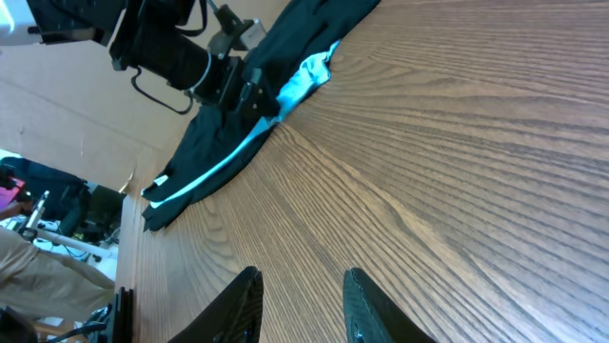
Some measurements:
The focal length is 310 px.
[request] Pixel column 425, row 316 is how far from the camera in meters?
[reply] approx. 0.194 m
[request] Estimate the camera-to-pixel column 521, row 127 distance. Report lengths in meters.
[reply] approx. 0.214 m
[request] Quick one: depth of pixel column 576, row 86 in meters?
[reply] approx. 0.204 m
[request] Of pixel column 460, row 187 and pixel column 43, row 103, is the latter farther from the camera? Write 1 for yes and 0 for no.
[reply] 1
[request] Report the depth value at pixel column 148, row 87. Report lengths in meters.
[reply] approx. 0.761 m
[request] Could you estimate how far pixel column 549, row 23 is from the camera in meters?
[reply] approx. 0.242 m
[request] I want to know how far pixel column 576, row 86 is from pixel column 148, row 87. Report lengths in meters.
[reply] approx. 0.805 m
